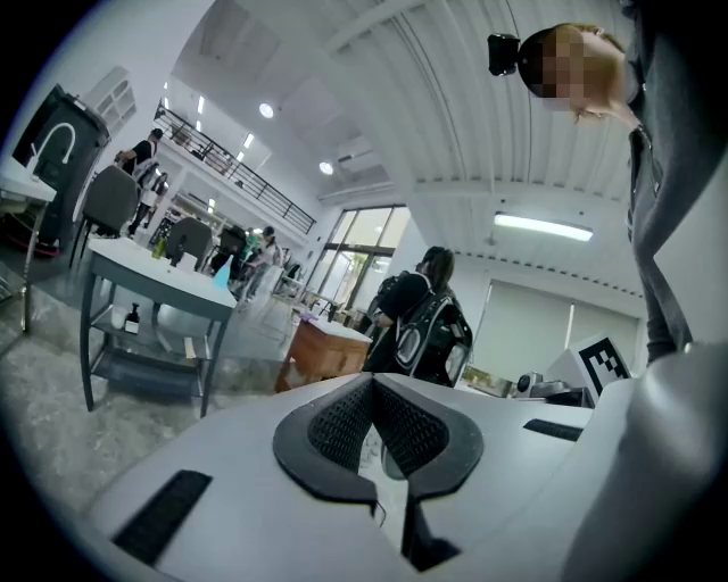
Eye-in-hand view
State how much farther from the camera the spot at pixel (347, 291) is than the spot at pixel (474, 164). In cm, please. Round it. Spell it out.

Three hundred ninety-one centimetres.

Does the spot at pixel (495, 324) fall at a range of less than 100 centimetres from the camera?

Nope.

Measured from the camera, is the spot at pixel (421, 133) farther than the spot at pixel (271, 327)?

Nope.

